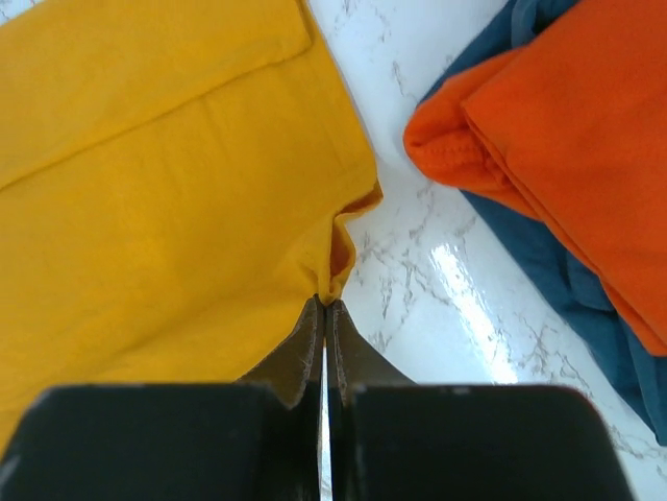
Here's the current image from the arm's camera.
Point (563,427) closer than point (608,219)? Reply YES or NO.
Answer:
YES.
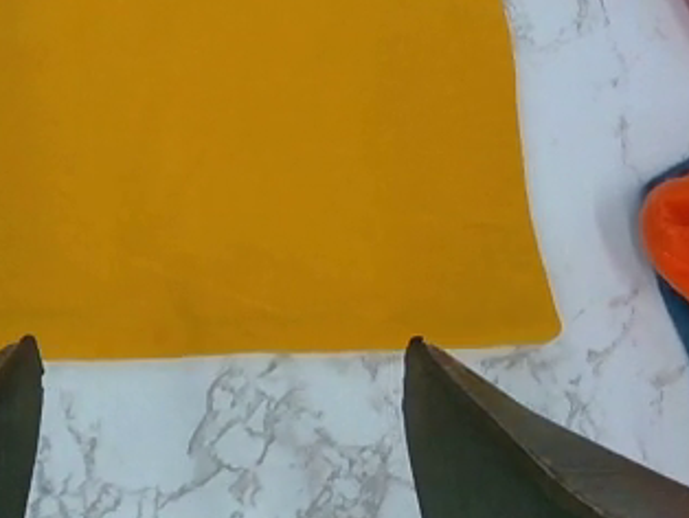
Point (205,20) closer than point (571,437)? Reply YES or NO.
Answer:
NO.
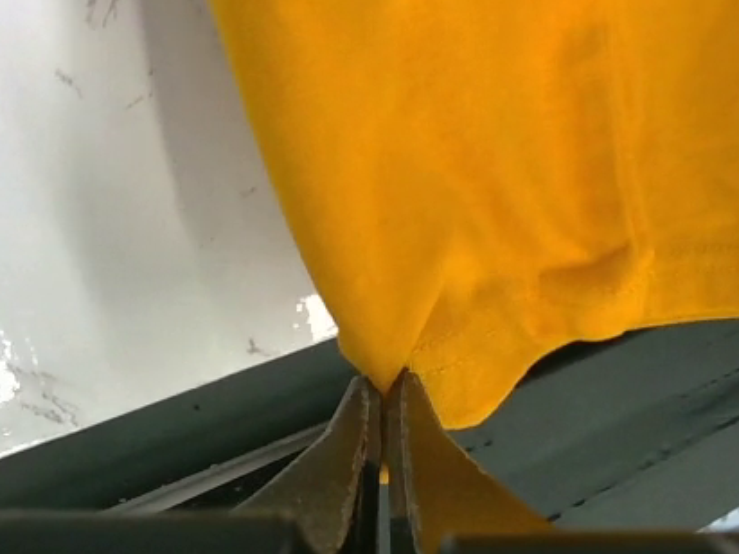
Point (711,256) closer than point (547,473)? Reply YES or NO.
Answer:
YES.
